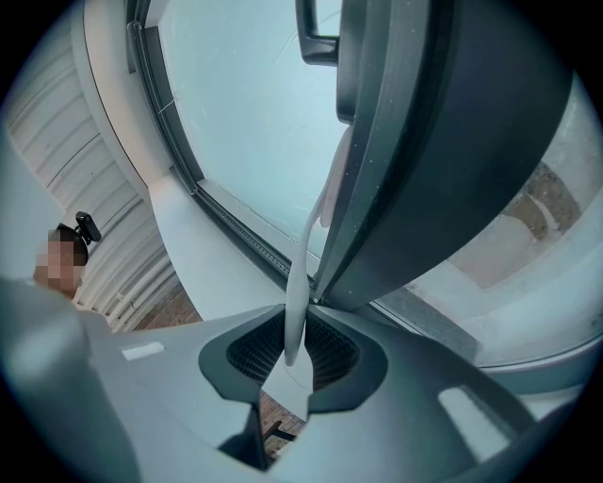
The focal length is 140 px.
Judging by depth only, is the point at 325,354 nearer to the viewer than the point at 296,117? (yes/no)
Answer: Yes
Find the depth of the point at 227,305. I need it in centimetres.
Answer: Approx. 38.1 cm
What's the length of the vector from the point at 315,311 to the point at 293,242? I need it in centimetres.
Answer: Approx. 32.2 cm
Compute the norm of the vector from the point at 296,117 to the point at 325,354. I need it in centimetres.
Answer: Approx. 23.2 cm
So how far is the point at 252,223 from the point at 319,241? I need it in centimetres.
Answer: Approx. 24.3 cm
